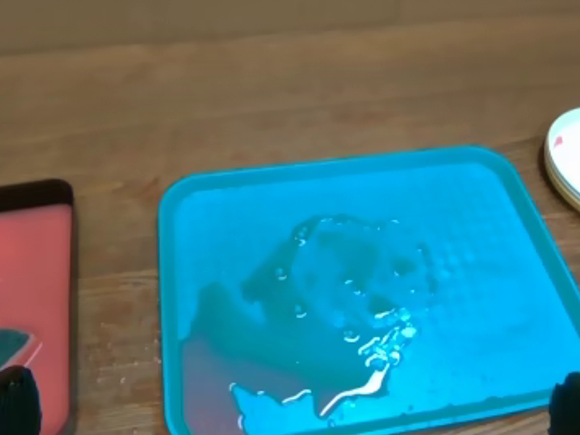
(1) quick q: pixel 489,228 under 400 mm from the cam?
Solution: no
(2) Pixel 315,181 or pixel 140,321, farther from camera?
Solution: pixel 315,181
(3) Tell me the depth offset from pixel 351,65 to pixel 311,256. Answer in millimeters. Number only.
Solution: -179
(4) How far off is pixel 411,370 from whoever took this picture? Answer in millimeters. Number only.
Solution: 491
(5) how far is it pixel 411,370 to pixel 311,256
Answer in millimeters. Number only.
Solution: 150
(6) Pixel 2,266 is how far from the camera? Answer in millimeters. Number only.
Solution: 535
